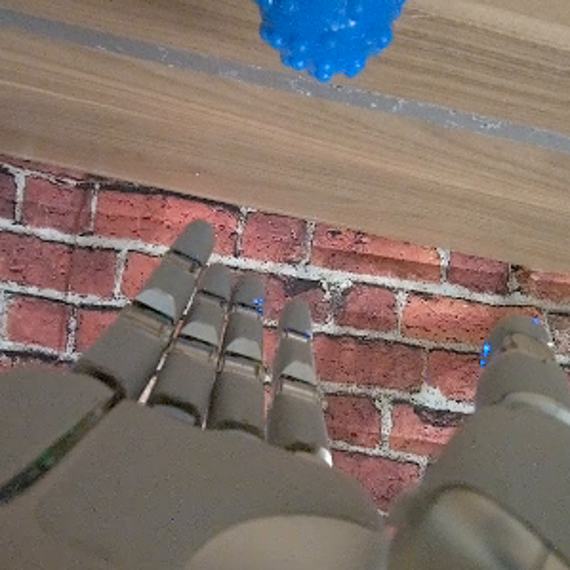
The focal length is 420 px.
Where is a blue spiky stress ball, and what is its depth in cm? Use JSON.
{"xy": [328, 16], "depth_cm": 15.7}
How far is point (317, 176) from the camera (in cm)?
41.8
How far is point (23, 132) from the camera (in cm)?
44.4
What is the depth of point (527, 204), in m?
0.396
